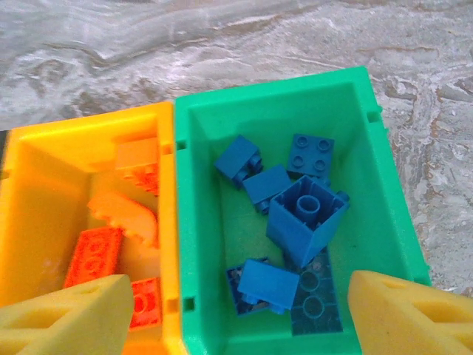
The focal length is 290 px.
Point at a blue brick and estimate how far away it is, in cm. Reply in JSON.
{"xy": [264, 185], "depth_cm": 20.4}
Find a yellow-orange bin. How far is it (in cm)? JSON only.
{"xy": [58, 163], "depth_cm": 22.4}
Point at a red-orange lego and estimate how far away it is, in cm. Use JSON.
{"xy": [97, 248], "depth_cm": 22.5}
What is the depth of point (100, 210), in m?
0.22
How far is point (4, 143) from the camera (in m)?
0.20
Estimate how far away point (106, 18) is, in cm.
33.1
